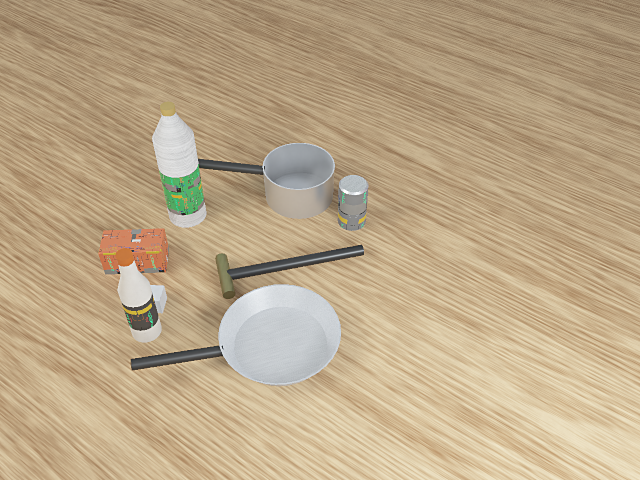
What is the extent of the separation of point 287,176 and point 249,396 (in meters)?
0.625

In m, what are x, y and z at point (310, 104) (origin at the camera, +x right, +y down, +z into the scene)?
(-0.027, -0.384, 1.933)

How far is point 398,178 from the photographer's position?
1.717m

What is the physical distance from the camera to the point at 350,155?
5.835ft

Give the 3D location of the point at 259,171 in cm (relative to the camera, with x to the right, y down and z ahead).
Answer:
(-14.2, -16.0, 159.7)

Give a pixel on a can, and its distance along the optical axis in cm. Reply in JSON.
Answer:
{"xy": [352, 202], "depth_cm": 151.8}

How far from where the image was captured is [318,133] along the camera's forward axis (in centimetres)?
184.1

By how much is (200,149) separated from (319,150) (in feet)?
1.123

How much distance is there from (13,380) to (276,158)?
76.0cm

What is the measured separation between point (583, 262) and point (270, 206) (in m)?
0.729

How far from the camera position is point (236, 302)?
4.549ft

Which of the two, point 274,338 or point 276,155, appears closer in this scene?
point 274,338

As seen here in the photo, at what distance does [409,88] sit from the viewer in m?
1.990

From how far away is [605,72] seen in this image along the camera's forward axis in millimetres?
2053

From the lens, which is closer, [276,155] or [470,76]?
[276,155]

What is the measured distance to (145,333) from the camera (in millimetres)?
1351

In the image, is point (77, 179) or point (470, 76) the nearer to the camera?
point (77, 179)

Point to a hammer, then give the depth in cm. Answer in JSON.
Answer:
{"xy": [277, 266], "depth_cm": 148.4}

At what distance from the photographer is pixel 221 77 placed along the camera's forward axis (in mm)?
2024
